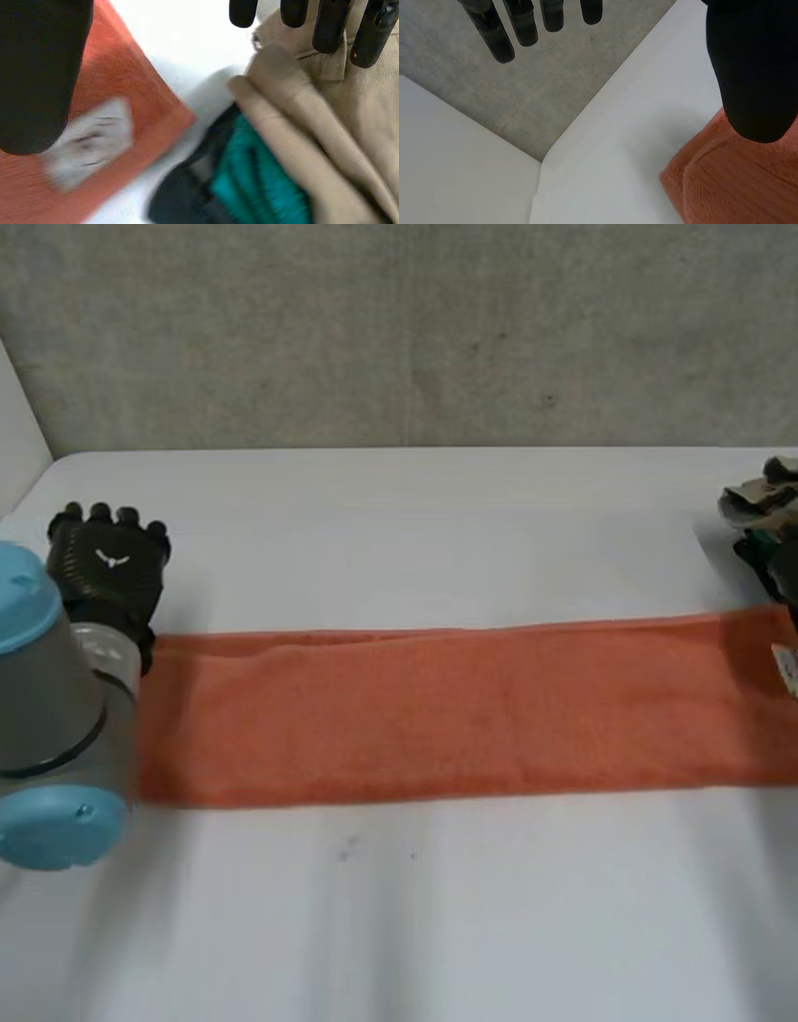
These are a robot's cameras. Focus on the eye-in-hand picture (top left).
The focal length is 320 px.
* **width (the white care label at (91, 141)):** 3.4 cm.
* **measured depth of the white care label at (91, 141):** 19.9 cm.
